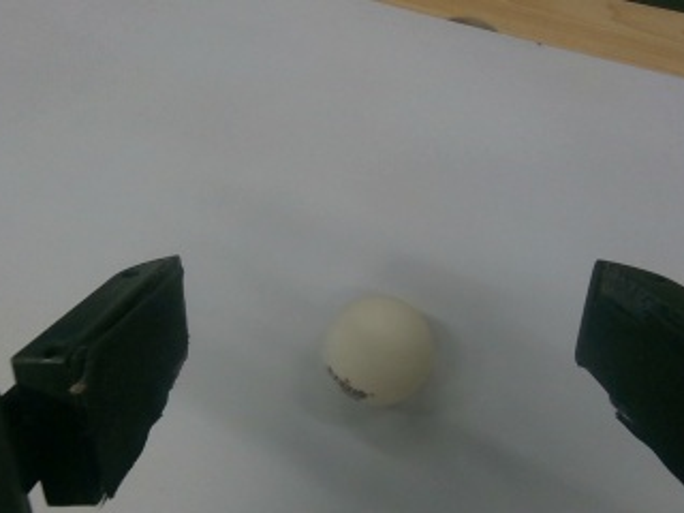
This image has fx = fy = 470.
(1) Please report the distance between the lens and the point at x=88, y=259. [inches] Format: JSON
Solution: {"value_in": 8.5}
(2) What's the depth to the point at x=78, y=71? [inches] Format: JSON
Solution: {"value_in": 11.2}
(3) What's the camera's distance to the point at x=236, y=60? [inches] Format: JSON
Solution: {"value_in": 11.2}
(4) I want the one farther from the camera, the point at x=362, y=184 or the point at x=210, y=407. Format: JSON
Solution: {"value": "point at x=362, y=184"}
